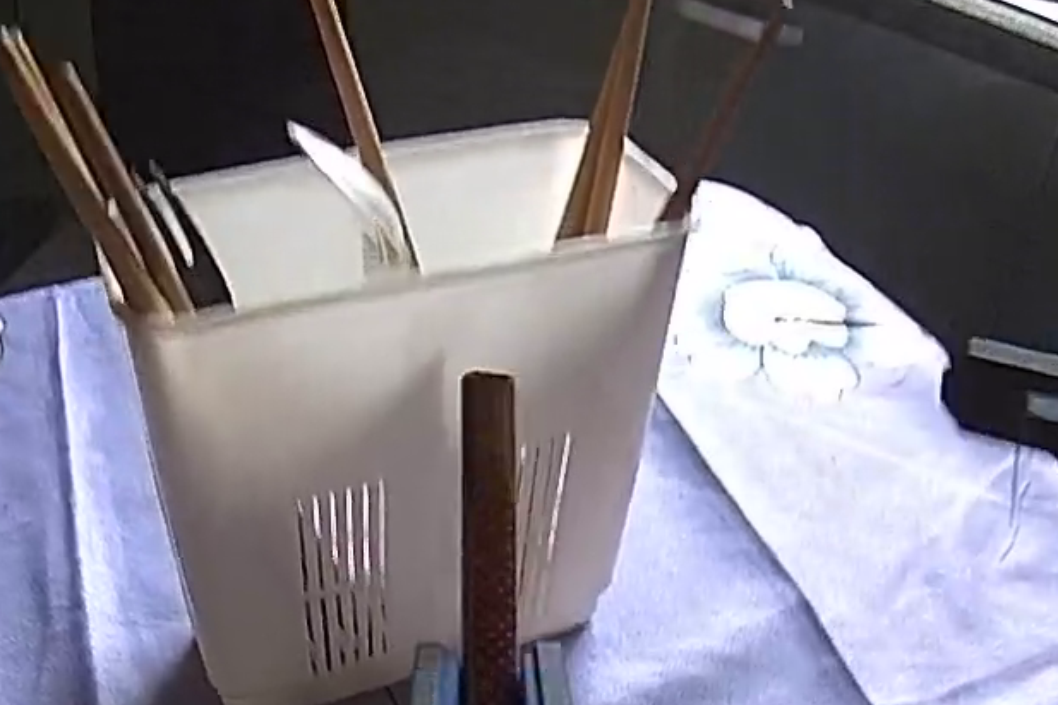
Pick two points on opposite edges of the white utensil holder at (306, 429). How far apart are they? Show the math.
Physical size ≈ 13.3 cm
Edges: (153, 465), (659, 358)
Size in the image = √((659 − 153)² + (465 − 358)²) = 517 px
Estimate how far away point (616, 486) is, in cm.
30.9
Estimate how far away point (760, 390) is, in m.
0.464
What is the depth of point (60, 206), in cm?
193.5
